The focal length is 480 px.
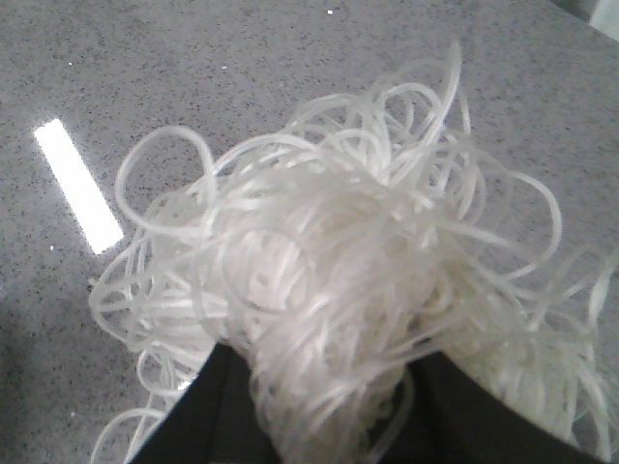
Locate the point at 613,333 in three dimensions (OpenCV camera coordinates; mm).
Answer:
(202, 74, 316)

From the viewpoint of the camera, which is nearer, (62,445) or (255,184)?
(255,184)

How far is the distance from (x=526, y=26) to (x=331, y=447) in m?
0.48

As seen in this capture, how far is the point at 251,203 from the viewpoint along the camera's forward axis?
4.41 inches

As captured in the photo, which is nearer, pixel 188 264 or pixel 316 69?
pixel 188 264

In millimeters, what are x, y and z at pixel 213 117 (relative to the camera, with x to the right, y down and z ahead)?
(-89, -98, 454)

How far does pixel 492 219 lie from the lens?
0.37 m

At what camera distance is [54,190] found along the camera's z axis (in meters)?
0.43

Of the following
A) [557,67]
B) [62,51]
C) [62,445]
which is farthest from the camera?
[62,51]

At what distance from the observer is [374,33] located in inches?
18.96

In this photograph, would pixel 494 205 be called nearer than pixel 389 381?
No

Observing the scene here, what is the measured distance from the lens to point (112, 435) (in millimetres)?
323

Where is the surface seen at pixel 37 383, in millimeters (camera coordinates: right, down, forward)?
(-194, 117, 346)

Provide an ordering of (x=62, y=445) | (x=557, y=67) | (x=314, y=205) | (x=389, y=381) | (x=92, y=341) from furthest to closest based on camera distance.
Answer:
(x=557, y=67), (x=92, y=341), (x=62, y=445), (x=314, y=205), (x=389, y=381)

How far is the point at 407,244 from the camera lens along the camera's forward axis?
4.09 inches

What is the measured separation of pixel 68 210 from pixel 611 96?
47.9cm

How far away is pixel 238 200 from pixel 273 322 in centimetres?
3.4

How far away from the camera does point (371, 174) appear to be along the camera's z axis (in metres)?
0.13

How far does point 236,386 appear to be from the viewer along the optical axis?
8.7 cm

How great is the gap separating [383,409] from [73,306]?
34.7 centimetres

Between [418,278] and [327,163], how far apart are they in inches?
1.55

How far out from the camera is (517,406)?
169 millimetres
